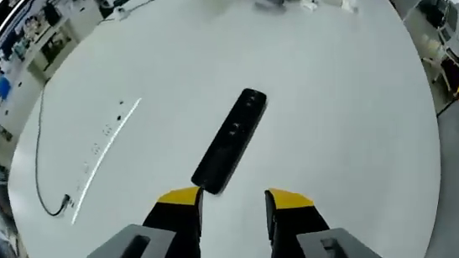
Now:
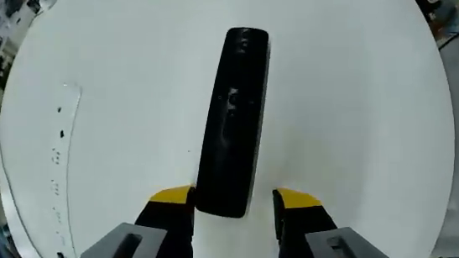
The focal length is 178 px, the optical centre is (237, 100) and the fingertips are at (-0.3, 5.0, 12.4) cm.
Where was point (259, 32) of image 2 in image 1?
[262, 95]
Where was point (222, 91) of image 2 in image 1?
[229, 123]
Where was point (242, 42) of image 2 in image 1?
[250, 99]
